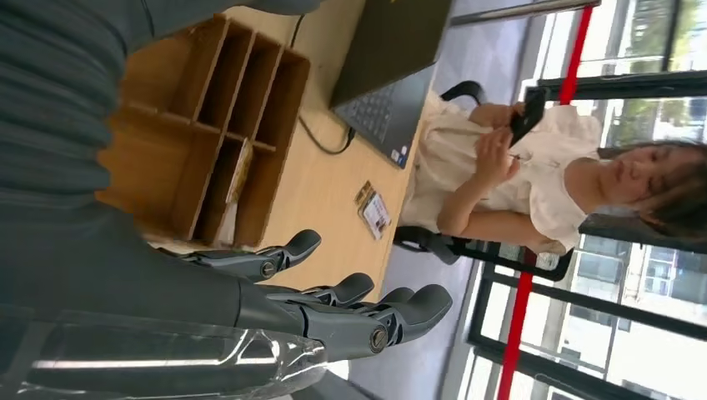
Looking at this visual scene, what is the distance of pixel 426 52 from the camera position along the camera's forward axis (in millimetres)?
363

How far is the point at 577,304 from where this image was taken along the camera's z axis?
2947 mm

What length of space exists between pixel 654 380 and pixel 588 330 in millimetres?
509

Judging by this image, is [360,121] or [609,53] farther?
[609,53]

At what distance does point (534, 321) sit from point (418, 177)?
3.045m

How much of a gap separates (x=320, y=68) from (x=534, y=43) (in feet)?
10.931

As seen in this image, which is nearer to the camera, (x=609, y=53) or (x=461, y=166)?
(x=461, y=166)

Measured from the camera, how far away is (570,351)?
120.95 inches

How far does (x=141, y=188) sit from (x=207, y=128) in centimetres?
8.7

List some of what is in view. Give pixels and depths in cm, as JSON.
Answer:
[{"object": "pale card", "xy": [239, 171], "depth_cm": 30.7}]

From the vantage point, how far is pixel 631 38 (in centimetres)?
307.0

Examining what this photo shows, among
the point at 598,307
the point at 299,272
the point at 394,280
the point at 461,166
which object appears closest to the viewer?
the point at 299,272

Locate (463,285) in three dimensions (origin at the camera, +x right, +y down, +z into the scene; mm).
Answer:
(1016, 736, 3267)

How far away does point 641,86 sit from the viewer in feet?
8.496

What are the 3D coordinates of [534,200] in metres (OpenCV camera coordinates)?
(0.429, -0.010, 0.842)

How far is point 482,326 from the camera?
11.170ft

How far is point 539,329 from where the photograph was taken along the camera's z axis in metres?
3.317

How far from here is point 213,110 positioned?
1.094ft
